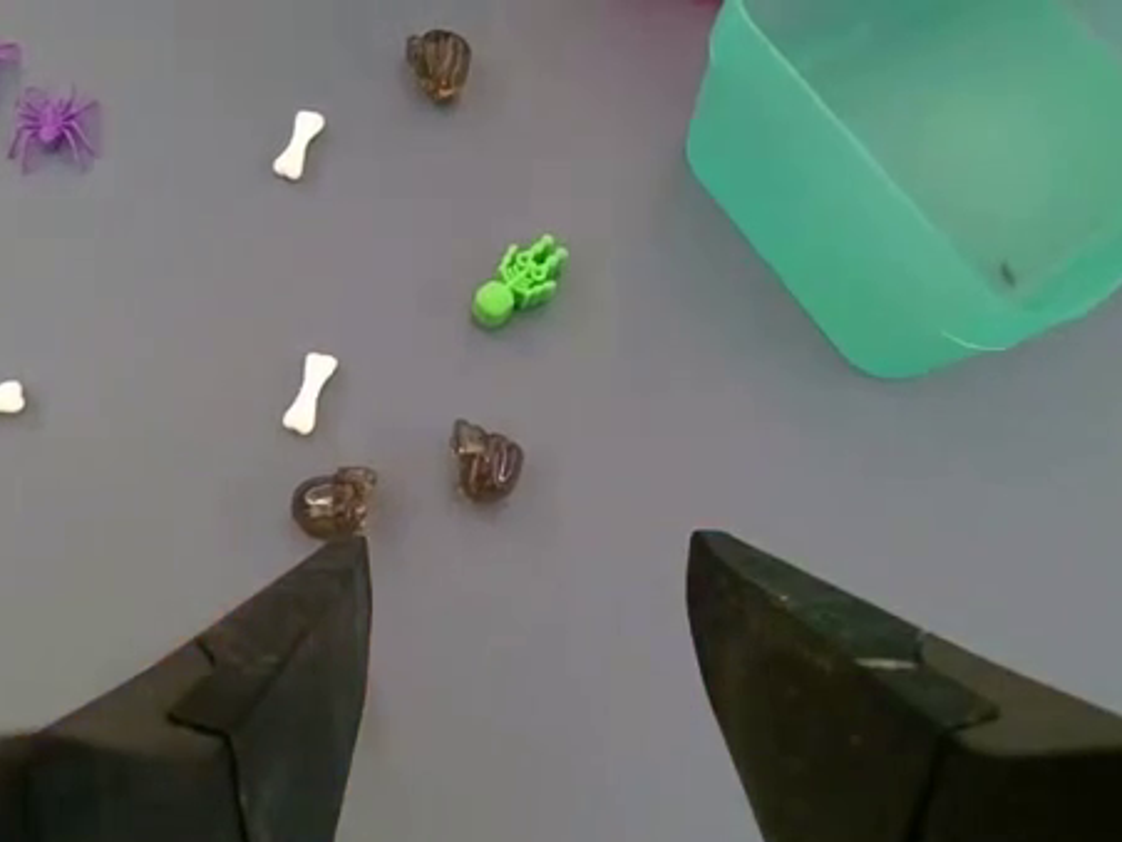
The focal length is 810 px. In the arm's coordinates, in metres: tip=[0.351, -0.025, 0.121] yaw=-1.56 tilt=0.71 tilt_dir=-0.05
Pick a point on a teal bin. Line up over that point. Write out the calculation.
Teal bin: pixel (949, 172)
Spot straight below the gripper: (460, 665)
Error right in the picture ≈ 0.170 m
Error up in the picture ≈ 0.167 m
Picture right, in the arm's axes = (cos(yaw), sin(yaw)) = (cos(-1.56), sin(-1.56)) = (0.011, -1.000)
Picture up, in the arm's axes = (-sin(yaw), cos(yaw)) = (1.000, 0.011)
Move = error right · picture right + error up · picture up = 0.170 · (0.011, -1.000) + 0.167 · (1.000, 0.011) = (0.169, -0.168) m
Target = tip + move = (0.351, -0.025) + (0.169, -0.168) = (0.520, -0.193) m
Distance to move = √(0.169² + (-0.168)²) = 0.238 m
Lined up before moving (within 0.02 m)? 0.238 ≥ 0.02, so no
